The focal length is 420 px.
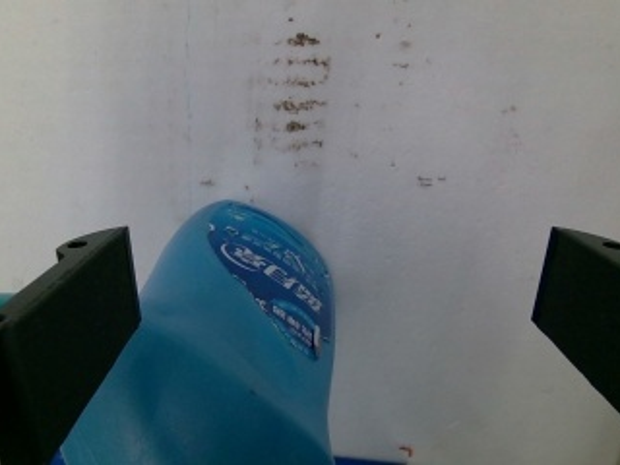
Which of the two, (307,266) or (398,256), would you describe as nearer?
(307,266)

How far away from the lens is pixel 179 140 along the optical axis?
0.784 ft

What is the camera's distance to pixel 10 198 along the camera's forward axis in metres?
0.248

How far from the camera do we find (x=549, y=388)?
28.0 cm

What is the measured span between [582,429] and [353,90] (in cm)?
27.2

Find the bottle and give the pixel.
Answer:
(227,357)

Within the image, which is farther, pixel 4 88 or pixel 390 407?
pixel 390 407

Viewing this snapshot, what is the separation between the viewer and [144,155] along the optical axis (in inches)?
9.50

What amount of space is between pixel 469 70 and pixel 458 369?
18.3 centimetres

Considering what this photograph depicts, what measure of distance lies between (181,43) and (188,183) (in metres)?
0.076

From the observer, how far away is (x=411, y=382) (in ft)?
0.917

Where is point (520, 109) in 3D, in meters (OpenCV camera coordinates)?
(0.116, -0.068, 0.234)

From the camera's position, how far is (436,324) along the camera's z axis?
26.8cm

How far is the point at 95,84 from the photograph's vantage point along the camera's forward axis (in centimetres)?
23.1

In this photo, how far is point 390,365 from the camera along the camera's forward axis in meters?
0.276

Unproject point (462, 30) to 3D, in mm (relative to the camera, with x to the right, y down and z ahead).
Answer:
(80, -107, 223)

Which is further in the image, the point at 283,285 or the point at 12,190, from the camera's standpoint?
the point at 12,190

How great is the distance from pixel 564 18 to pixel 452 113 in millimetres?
72
